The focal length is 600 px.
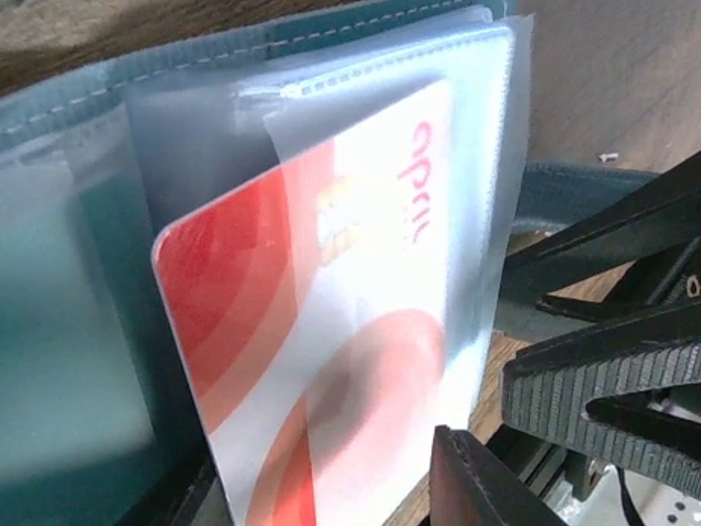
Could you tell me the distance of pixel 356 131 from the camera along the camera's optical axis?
0.07 metres

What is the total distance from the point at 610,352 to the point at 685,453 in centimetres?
2.7

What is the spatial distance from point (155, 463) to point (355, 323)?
0.04 metres

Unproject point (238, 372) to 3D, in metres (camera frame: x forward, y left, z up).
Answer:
(0.074, 0.014, -0.014)

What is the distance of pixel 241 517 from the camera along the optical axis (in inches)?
3.36

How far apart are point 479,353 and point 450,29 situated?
7.1 cm

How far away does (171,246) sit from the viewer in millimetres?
61

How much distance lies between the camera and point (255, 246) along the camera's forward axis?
0.223ft

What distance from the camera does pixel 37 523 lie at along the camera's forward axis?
2.98 inches

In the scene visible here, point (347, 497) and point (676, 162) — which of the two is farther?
point (676, 162)

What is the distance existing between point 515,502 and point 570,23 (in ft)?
0.39

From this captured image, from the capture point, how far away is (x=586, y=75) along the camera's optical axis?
0.16 metres

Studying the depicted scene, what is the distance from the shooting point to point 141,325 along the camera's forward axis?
0.07 metres

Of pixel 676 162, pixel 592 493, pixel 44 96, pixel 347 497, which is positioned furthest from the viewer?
pixel 592 493

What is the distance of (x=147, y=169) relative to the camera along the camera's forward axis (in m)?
0.07

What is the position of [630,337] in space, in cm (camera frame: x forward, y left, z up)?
(10.5, -4.9, -1.3)

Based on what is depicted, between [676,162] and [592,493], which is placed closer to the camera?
[676,162]
